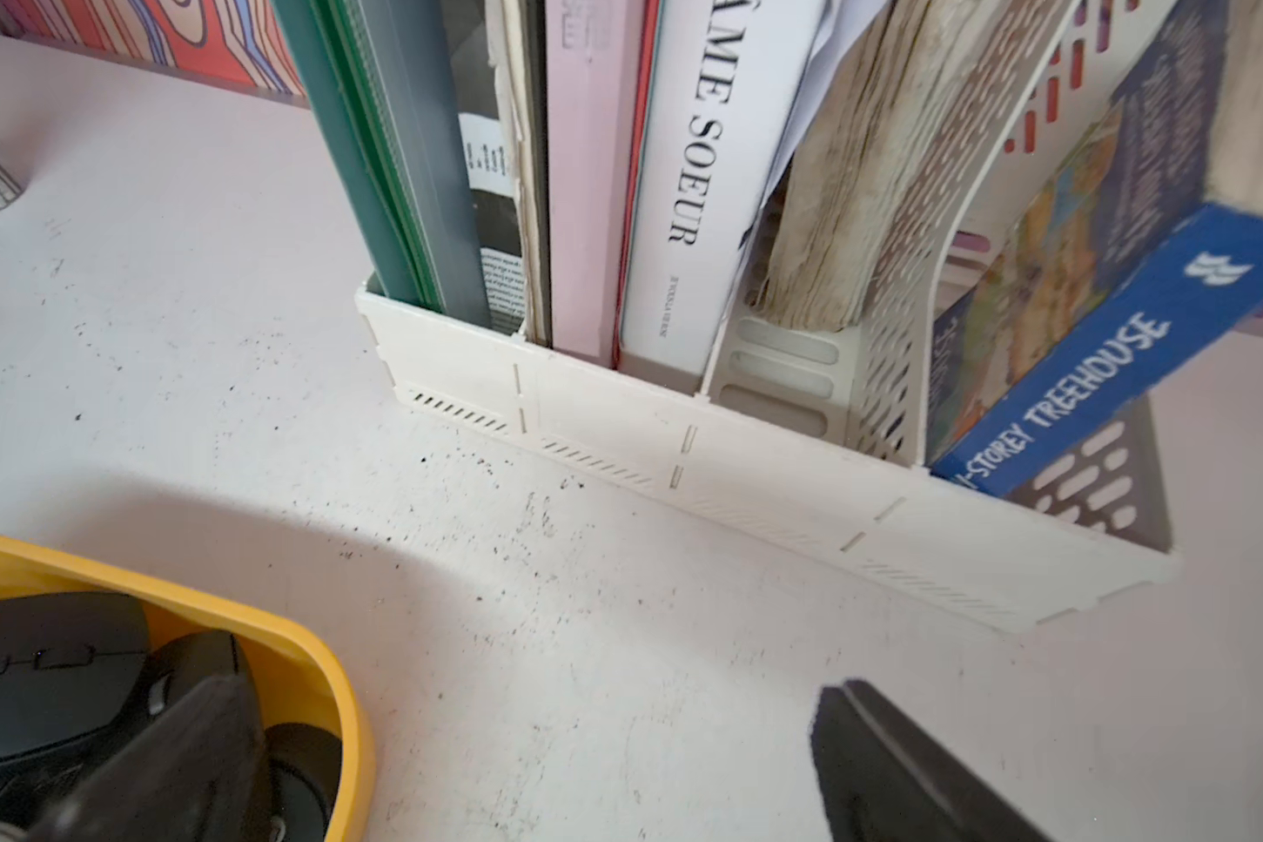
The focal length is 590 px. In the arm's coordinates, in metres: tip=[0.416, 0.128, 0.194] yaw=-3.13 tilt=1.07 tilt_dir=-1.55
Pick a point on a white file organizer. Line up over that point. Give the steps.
White file organizer: pixel (643, 422)
Going straight down, the gripper lands at: (555, 781)
Gap right in the image ≈ 0.039 m
Gap up in the image ≈ 0.127 m
Image right, in the arm's axes = (cos(yaw), sin(yaw)) = (cos(-3.13), sin(-3.13)) = (-1.000, -0.012)
Image up, in the arm's axes = (-sin(yaw), cos(yaw)) = (0.012, -1.000)
Move = gap right × image right + gap up × image up = 0.039 × (-1.000, -0.012) + 0.127 × (0.012, -1.000) = (-0.037, -0.127) m
New position = tip + move = (0.416, 0.128) + (-0.037, -0.127) = (0.379, 0.001) m
Length of the move = √((-0.037)² + (-0.127)²) = 0.132 m
Lined up before the move (within 0.02 m)? 0.132 ≥ 0.02, so no
